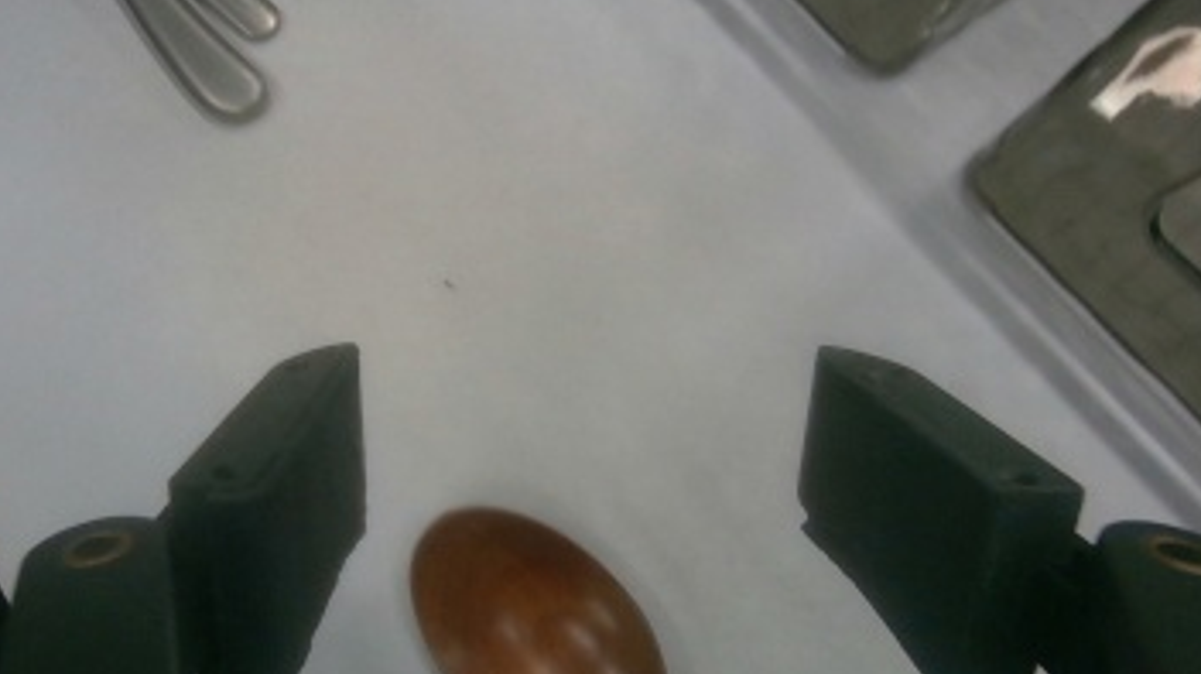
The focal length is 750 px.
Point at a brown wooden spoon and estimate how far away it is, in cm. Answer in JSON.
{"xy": [545, 641], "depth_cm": 15.4}
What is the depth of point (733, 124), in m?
0.210
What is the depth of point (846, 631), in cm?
17.4
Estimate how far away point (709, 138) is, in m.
0.208
